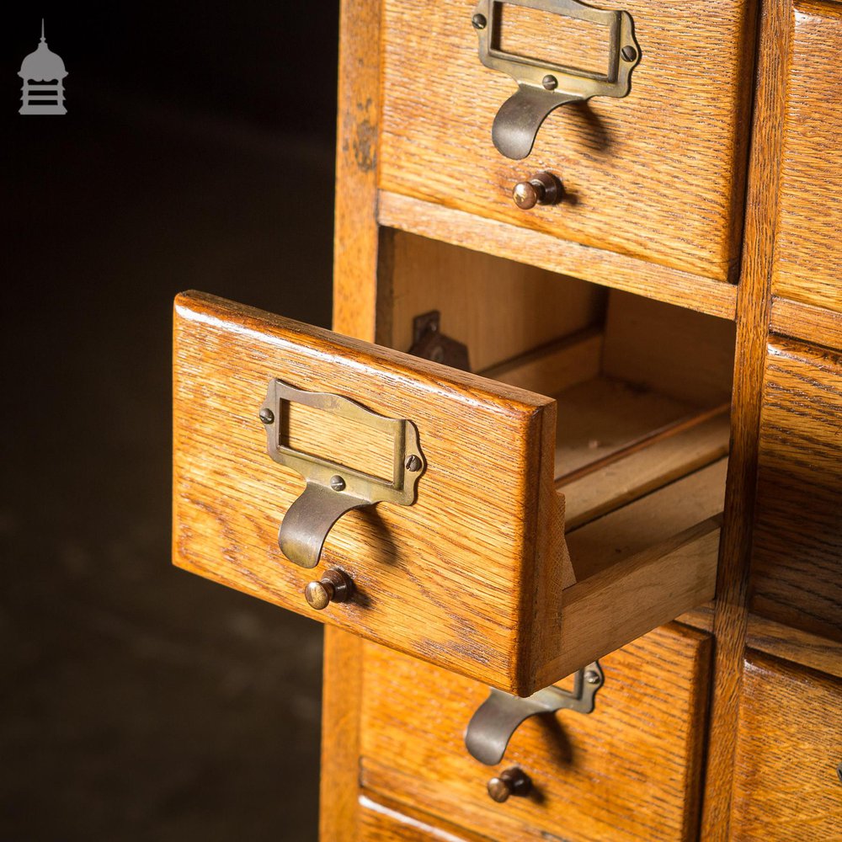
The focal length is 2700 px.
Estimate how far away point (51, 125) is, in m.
1.67
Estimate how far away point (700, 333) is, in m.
1.47
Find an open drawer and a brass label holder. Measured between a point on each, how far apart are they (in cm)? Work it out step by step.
Open drawer: at (439, 491), depth ≈ 110.0 cm
Brass label holder: at (335, 476), depth ≈ 113.4 cm
Gap across the image ≈ 4.4 cm
Depth gap = 113.4 − 110.0 = 3.4 cm
Distance = √(gap across the image² + depth gap²) = √(4.4² + 3.4²) = 5.6 cm
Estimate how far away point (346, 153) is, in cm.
128.5
